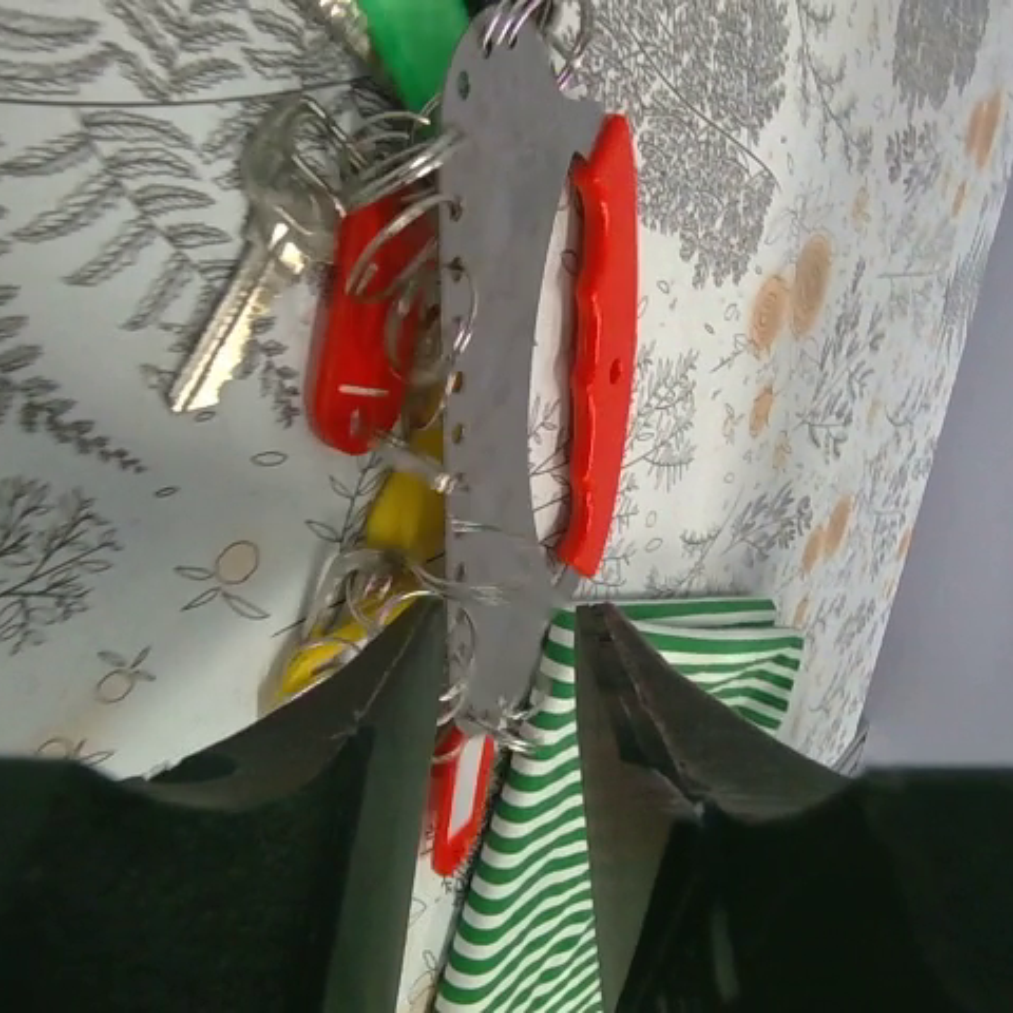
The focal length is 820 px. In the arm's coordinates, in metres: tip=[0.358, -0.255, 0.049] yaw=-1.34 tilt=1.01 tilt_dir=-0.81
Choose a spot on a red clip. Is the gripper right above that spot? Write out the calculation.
Red clip: pixel (606, 180)
Where the gripper would land: (373, 568)
Offset right in the picture ≈ 0.068 m
Offset up in the picture ≈ 0.071 m
Picture right, in the arm's axes = (cos(yaw), sin(yaw)) = (cos(-1.34), sin(-1.34)) = (0.229, -0.973)
Picture up, in the arm's axes = (-sin(yaw), cos(yaw)) = (0.973, 0.229)
Move = offset right × picture right + offset up × picture up = 0.068 × (0.229, -0.973) + 0.071 × (0.973, 0.229) = (0.085, -0.050) m
Target = tip + move = (0.358, -0.255) + (0.085, -0.050) = (0.443, -0.305) m
Distance to move = √(0.085² + (-0.050)²) = 0.099 m
Lined up (within 0.02 m)? 0.099 ≥ 0.02, so no
